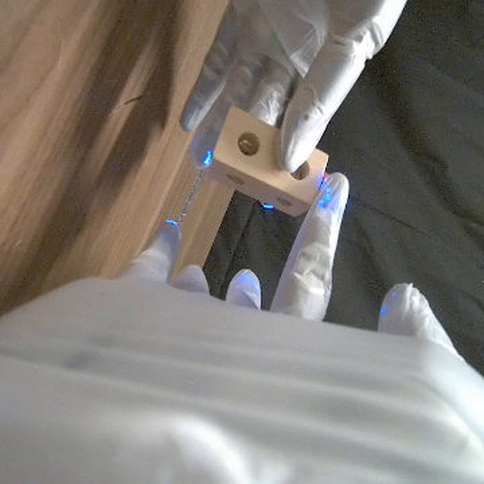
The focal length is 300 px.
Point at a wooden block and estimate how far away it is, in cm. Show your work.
Pixel: (245, 168)
Endpoints: (218, 140), (317, 188)
Apparent size = sqrt((317 - 218)**2 + (188 - 140)**2) = 110 px
True size ~ 5.9 cm
Distance = focal length * true size / apparent size = 300 * 5.9 / 110 = 16.1 cm
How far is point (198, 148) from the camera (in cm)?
23.6
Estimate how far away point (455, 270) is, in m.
0.696
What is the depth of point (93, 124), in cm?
18.6
